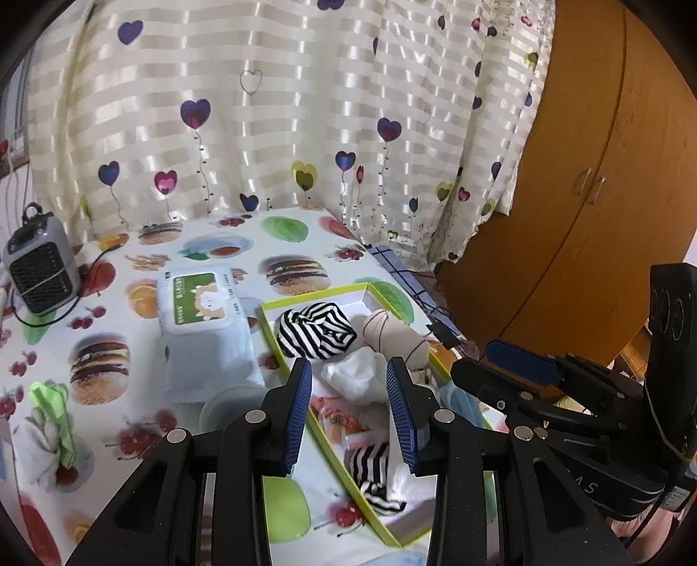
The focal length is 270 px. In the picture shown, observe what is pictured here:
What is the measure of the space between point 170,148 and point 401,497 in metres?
0.612

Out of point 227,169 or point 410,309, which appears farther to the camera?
point 227,169

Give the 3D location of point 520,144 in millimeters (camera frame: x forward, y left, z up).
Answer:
(644, -568, 498)

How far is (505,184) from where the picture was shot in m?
0.742

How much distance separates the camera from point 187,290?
235 mm

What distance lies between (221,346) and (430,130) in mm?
722

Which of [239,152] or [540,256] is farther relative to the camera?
[540,256]

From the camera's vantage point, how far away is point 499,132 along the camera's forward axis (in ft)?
2.023

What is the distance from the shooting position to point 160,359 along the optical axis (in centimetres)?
23.5

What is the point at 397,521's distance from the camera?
16.9 centimetres

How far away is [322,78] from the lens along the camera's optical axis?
15.91 inches

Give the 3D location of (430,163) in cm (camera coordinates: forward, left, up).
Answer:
(69.0, -24.0, 38.5)

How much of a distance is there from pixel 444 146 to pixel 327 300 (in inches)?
24.84

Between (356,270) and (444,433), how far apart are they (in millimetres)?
380

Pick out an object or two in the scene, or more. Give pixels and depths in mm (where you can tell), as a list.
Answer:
- wooden wardrobe [588,196]
- beige rolled sock [390,338]: 284 mm
- small grey heater [39,266]
- green-rimmed white box [312,298]: 327 mm

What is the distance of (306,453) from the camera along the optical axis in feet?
0.689

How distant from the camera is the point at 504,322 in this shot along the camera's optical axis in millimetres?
895

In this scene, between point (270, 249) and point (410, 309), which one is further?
point (270, 249)
